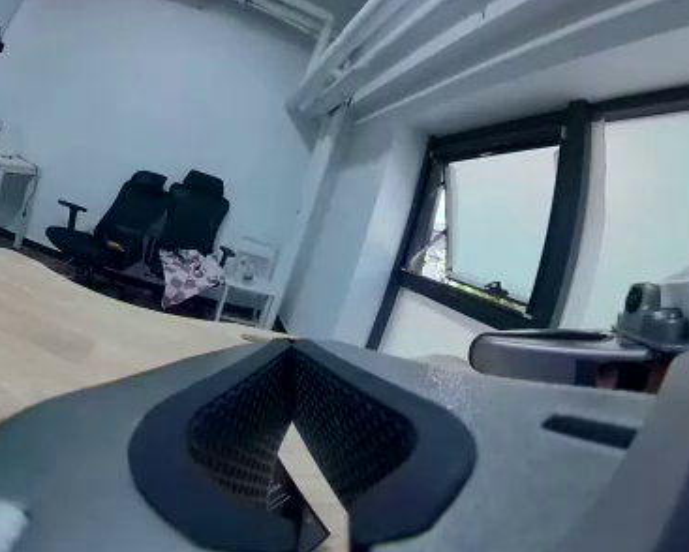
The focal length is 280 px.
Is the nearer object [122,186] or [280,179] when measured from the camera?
[122,186]

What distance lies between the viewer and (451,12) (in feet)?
2.68

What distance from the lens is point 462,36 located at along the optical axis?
98.5cm

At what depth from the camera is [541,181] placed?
1.20 meters

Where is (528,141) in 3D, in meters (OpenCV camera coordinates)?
(0.891, -0.576, 1.152)

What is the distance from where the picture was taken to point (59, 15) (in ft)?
3.39

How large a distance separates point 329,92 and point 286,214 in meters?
1.16

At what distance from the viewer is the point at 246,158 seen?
2.25 m

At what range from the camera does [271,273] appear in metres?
2.49

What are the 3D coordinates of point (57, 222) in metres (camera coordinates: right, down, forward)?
(-2.395, -0.308, 1.649)

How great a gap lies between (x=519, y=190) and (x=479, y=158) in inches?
11.62

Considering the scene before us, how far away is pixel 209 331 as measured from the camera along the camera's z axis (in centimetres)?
57.3

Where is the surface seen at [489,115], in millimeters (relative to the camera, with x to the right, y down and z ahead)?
(760, -759, 1230)

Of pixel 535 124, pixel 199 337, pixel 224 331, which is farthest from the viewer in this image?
pixel 535 124

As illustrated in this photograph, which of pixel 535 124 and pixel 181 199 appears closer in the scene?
pixel 535 124

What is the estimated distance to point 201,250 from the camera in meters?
2.12

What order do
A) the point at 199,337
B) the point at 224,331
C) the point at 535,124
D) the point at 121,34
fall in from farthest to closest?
1. the point at 121,34
2. the point at 535,124
3. the point at 224,331
4. the point at 199,337

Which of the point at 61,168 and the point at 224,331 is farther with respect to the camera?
the point at 61,168

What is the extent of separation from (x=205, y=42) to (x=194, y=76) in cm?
37.3

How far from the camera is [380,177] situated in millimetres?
1637

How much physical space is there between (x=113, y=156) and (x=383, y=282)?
234.5 centimetres

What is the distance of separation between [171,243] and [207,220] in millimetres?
346

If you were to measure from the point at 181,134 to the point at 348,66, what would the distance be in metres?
1.57
